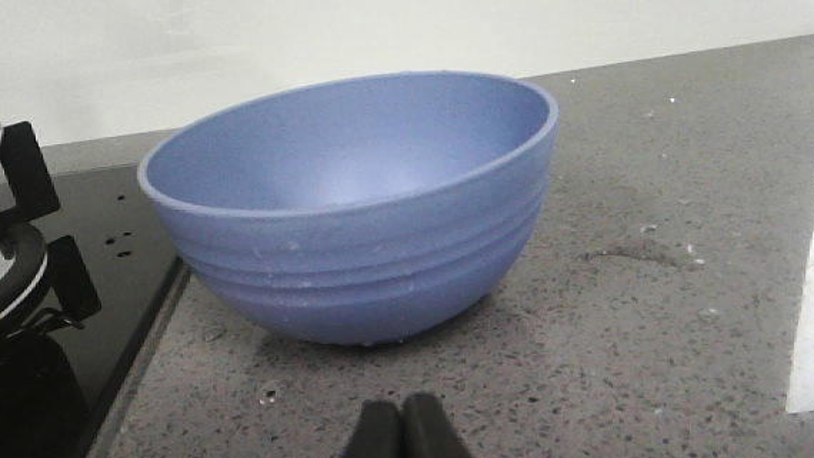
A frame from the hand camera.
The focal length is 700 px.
Q1. the light blue bowl how wide
[A] 0.12 meters
[B] 0.30 meters
[C] 0.19 meters
[D] 0.08 meters
A1. A

Q2. What depth does the camera see the light blue bowl at?
[A] 0.20 meters
[B] 0.10 meters
[C] 0.39 meters
[D] 0.05 meters
A2. A

